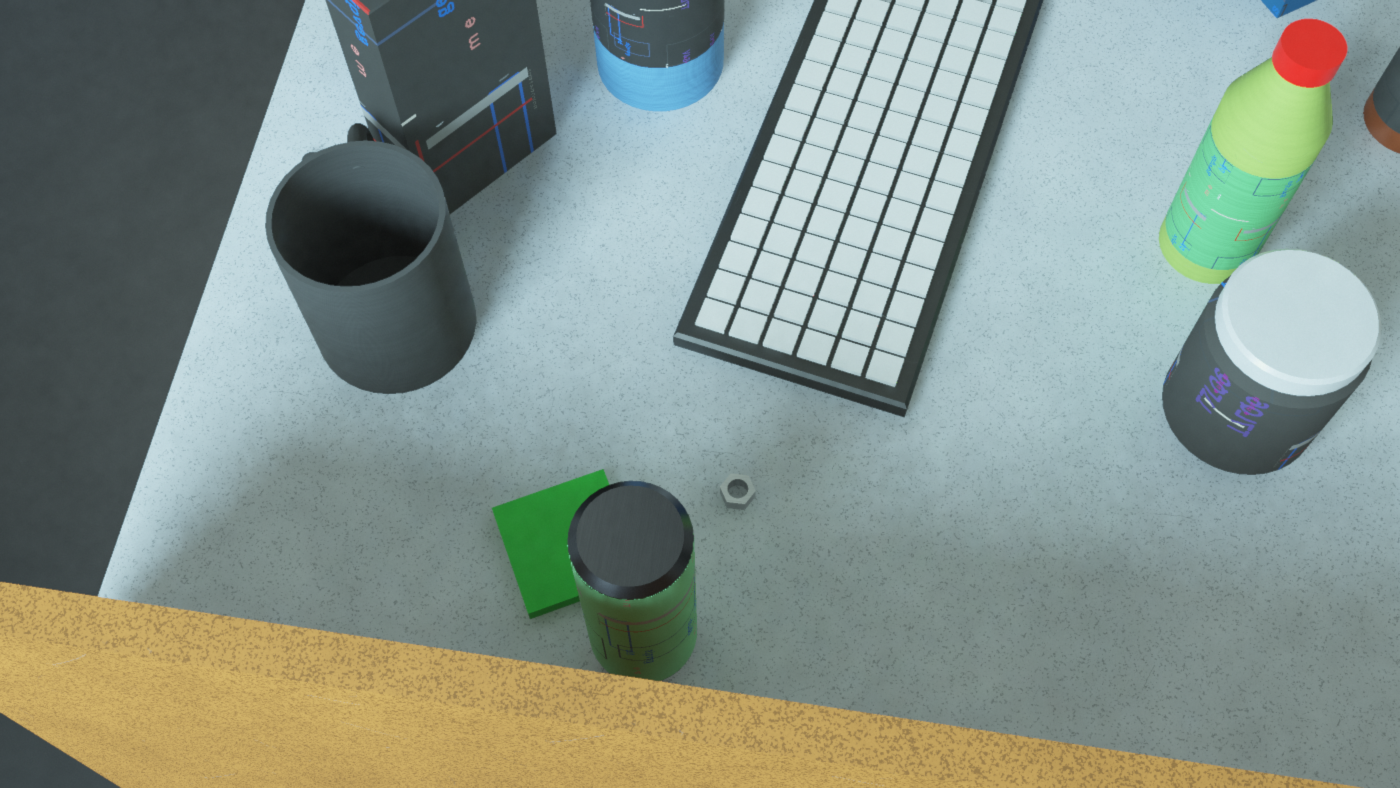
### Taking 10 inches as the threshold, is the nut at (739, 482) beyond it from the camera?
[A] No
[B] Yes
B

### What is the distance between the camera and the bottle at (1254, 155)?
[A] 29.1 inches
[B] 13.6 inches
A

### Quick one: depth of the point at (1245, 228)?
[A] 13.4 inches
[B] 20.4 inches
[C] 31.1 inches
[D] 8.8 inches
C

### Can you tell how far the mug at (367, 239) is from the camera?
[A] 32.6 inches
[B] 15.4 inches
A

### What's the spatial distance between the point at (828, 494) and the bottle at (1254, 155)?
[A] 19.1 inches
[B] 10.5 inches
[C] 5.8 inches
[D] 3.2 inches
B

